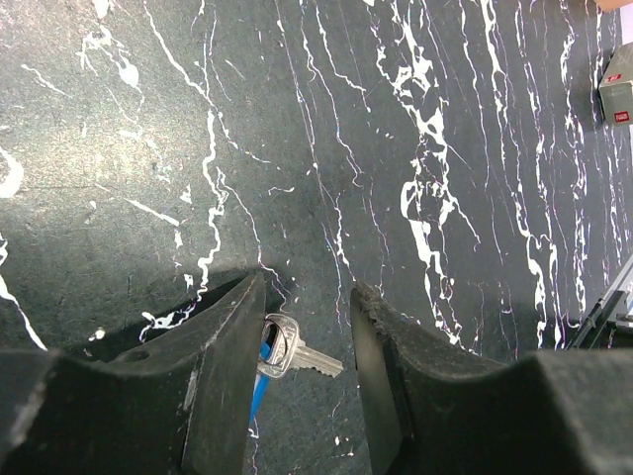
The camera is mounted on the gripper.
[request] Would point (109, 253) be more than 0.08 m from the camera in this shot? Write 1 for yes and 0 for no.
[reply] 1
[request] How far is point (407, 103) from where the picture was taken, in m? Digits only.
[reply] 0.215
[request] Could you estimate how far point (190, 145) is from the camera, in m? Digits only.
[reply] 0.135
